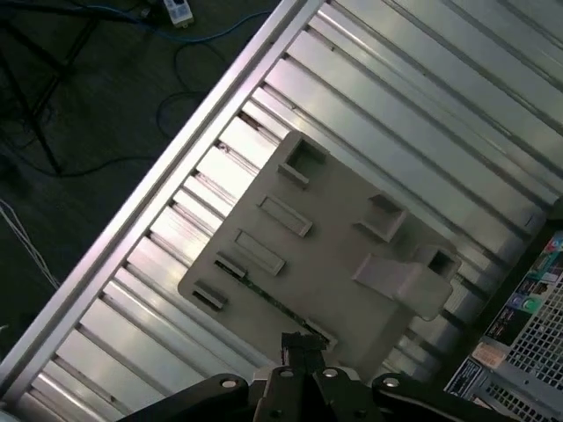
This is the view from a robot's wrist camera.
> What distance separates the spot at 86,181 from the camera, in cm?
118.8cm.
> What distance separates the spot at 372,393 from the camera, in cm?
10.7cm.
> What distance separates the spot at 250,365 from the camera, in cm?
36.0cm.
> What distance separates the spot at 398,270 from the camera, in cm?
25.2cm.
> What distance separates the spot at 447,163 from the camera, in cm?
37.2cm.
